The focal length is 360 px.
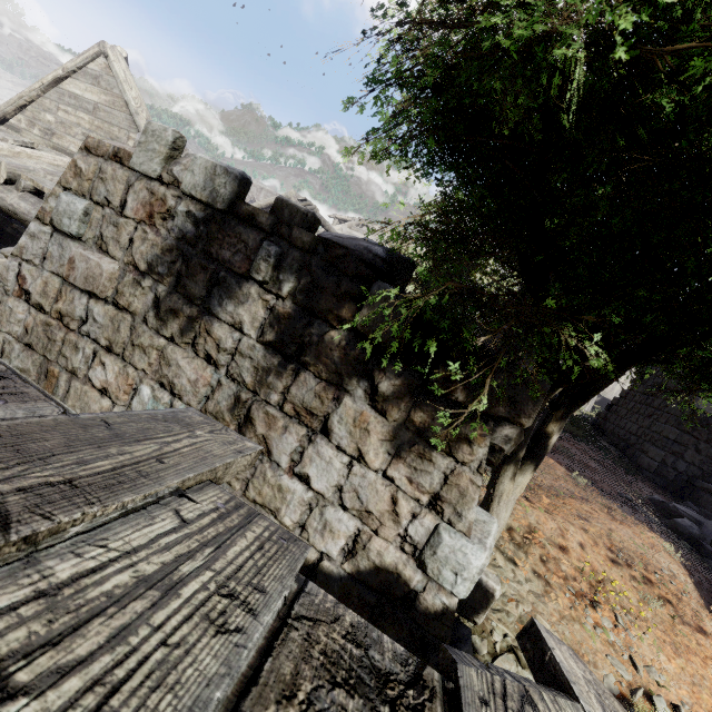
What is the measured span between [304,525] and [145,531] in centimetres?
220

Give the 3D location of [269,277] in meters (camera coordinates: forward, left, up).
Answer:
(2.92, 0.71, 0.64)

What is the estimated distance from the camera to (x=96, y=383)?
347 cm

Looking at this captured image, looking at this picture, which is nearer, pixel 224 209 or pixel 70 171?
pixel 224 209

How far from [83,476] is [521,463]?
407 centimetres

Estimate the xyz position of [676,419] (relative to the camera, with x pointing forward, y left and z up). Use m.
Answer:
(12.09, -10.90, -2.17)

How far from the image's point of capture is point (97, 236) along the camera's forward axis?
11.3ft

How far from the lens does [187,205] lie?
3156mm

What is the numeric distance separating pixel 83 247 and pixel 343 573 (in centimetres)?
383

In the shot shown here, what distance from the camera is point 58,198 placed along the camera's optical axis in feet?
11.3

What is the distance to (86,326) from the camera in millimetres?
3494

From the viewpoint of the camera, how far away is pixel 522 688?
1.09 metres

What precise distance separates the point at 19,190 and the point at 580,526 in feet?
38.2

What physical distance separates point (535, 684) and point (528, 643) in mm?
407

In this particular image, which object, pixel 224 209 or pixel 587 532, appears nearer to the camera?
pixel 224 209

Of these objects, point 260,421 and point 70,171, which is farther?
point 70,171

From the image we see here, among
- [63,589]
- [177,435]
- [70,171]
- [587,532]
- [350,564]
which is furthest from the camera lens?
[587,532]

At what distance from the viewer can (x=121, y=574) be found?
0.77m

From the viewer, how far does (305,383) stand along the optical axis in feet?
9.45

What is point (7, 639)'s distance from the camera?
0.55 meters

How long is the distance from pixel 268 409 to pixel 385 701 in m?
2.31

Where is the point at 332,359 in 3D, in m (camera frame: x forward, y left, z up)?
(2.80, 0.19, -0.03)

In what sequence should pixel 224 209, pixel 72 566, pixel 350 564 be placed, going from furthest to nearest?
pixel 224 209, pixel 350 564, pixel 72 566
